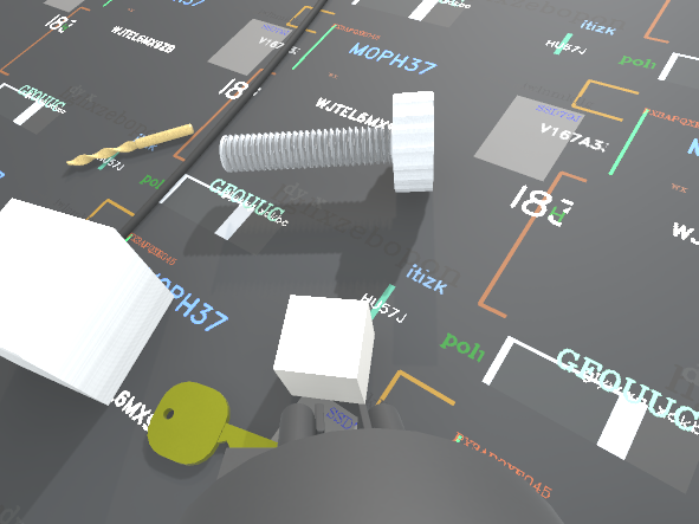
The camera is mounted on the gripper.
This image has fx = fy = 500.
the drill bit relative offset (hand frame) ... 3.8 inches left, 3.5 inches up and 5.2 inches forward
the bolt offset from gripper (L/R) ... 0.3 inches right
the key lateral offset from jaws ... 1.9 inches left
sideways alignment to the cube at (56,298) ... 3.4 inches left
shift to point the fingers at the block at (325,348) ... 0.1 inches left and 0.8 inches up
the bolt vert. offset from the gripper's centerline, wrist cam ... 3.3 inches up
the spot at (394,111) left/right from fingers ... 0.9 inches right
